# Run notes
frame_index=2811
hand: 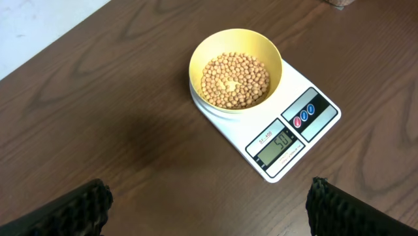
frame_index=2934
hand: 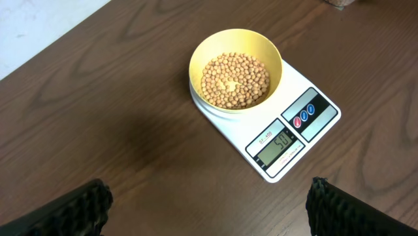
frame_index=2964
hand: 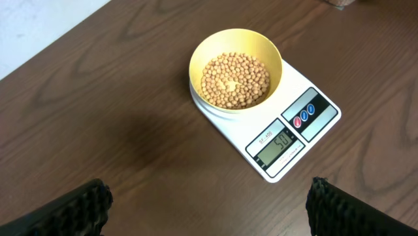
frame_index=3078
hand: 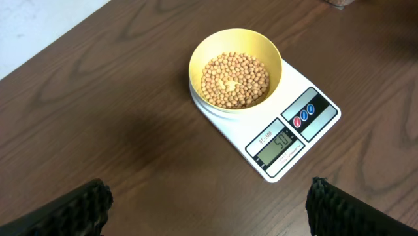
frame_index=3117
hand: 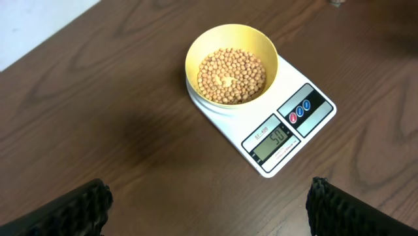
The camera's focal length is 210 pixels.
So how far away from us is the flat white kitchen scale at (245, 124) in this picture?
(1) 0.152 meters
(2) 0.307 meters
2
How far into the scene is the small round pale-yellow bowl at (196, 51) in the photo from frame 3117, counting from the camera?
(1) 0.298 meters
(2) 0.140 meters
1
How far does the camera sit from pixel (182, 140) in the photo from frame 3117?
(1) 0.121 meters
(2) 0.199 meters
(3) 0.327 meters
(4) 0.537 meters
3
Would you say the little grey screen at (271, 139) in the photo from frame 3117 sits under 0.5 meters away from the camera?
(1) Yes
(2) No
1
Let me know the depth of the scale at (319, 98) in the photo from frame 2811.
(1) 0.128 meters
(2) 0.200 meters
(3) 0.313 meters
3
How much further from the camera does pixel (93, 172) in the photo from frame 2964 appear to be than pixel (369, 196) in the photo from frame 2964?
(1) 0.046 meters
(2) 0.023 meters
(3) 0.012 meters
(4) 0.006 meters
1
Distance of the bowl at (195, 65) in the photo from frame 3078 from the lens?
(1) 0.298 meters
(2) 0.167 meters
1
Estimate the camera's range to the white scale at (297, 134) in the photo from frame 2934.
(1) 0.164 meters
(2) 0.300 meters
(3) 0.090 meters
2
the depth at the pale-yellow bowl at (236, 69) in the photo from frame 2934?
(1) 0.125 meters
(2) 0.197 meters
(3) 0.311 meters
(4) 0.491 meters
3
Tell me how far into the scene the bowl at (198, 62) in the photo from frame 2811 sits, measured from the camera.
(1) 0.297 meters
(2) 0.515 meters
1
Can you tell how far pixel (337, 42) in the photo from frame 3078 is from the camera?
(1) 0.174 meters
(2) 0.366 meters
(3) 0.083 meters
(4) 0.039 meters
2
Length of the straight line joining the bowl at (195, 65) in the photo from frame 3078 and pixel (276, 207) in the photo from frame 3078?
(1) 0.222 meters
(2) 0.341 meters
1
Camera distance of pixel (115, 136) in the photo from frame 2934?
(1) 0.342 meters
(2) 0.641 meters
1
